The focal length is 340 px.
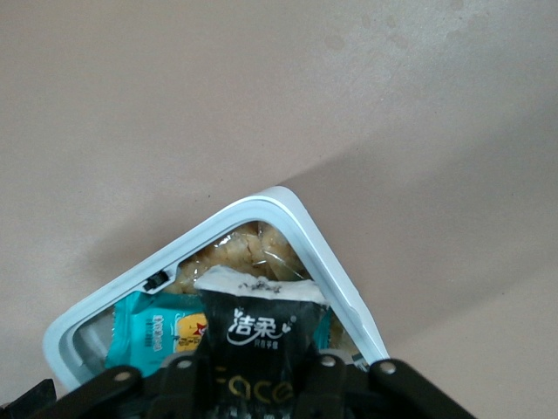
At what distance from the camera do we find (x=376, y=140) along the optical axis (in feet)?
0.839

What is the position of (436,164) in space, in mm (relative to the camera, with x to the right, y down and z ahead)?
(118, -35, 255)

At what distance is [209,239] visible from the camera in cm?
15.2

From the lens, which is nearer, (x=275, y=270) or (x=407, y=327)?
(x=275, y=270)

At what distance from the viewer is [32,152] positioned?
27.8 cm

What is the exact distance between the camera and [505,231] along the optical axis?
0.258 m

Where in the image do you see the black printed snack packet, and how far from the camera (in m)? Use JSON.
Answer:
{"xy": [261, 337], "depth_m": 0.115}

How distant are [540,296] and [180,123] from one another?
315mm

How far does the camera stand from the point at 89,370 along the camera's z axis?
0.611ft

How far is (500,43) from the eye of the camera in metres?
0.237

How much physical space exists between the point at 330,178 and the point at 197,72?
0.430 ft

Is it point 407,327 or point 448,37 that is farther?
point 407,327

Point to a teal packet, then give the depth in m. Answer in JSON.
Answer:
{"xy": [153, 337], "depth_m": 0.161}

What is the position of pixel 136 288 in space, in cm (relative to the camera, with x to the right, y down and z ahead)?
(-6.9, 3.7, 16.1)

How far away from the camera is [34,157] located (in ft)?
0.914

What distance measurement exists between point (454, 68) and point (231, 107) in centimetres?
16.7

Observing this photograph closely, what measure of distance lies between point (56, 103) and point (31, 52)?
1.64 inches

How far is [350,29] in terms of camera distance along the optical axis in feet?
0.803

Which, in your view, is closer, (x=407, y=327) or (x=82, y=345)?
(x=82, y=345)
